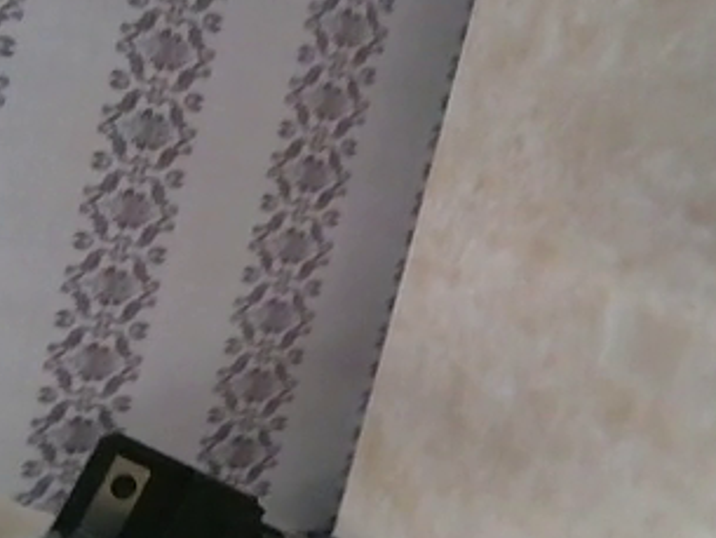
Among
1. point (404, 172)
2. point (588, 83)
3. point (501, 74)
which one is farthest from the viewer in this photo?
point (404, 172)

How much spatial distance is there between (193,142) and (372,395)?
0.241m

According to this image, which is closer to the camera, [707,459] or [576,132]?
[707,459]

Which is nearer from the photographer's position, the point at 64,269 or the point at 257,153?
the point at 64,269

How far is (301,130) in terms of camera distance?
2.457ft

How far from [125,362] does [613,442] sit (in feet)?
1.290

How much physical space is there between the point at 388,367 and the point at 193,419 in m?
0.165

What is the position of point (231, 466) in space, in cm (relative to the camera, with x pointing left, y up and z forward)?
(10.5, -16.5, 77.3)

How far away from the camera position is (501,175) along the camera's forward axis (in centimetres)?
63.7

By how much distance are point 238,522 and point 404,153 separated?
0.597 metres

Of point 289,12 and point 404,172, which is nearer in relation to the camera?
point 289,12

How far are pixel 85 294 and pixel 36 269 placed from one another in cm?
4.0

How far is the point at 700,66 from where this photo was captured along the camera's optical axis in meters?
0.490

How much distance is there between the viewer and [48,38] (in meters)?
0.661

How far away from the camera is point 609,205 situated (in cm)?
53.3

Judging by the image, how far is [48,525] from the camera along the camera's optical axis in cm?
22.4

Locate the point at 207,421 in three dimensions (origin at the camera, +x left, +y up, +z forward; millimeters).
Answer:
(122, -125, 759)

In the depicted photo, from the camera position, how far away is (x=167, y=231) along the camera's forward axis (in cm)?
71.9

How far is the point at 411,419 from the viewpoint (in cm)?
67.7

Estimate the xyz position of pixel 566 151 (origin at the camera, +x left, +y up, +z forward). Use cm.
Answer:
(-13.2, 7.3, 57.9)

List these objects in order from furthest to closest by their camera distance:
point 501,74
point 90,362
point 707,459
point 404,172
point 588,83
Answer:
point 404,172
point 90,362
point 501,74
point 588,83
point 707,459

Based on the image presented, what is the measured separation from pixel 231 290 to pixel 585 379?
1.073 ft

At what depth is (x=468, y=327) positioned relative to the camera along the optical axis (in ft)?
2.086
